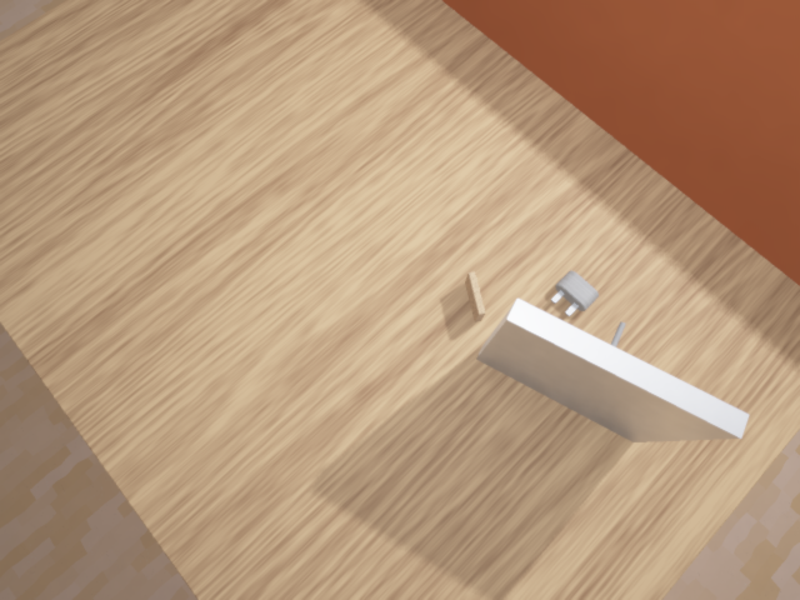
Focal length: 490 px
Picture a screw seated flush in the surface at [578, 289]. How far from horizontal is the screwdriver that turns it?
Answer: Approximately 89 degrees.
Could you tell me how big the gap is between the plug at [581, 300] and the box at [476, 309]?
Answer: Approximately 8.7 cm.
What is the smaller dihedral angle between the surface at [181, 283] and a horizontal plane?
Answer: Approximately 0 degrees.
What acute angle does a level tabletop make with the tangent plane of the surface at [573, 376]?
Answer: Approximately 90 degrees.
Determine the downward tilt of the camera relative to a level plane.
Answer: Approximately 73 degrees.
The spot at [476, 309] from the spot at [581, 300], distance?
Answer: Approximately 12.8 cm.
